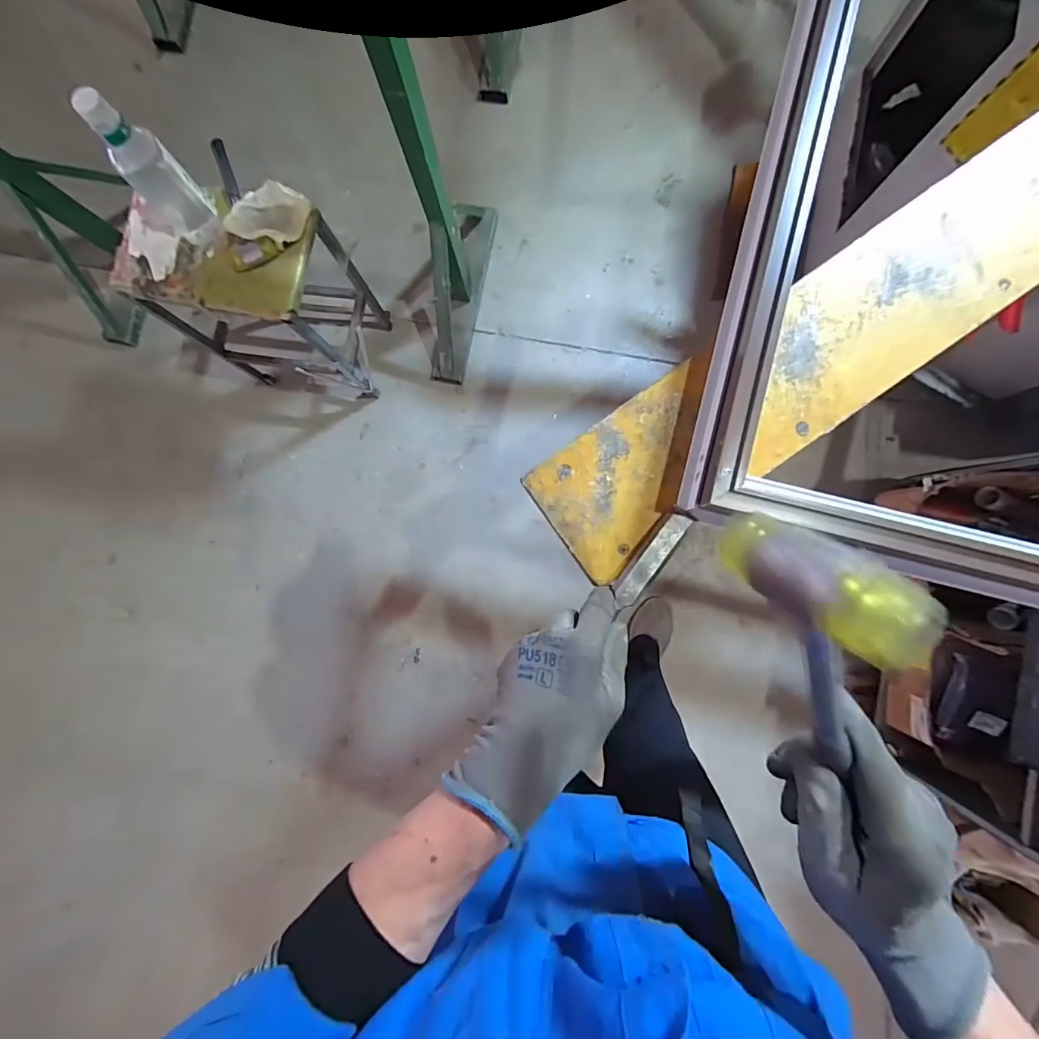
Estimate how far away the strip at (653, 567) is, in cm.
39.6
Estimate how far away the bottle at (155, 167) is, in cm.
74.9
